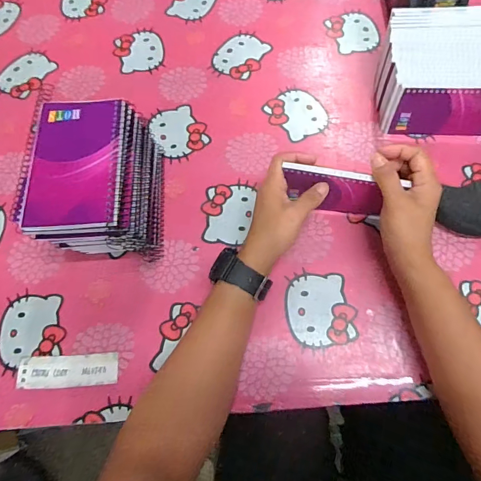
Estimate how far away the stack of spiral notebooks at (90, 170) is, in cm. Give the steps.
Edge pixels: (89, 101), (89, 254)
Actual size ≈ 16.8 cm
Size in the image = 254 - 101 = 153 px
Focal length ≈ 380 px
Distance from the camera = focal length × actual size / size in the image = 380 × 16.8 / 153 = 41.7 cm
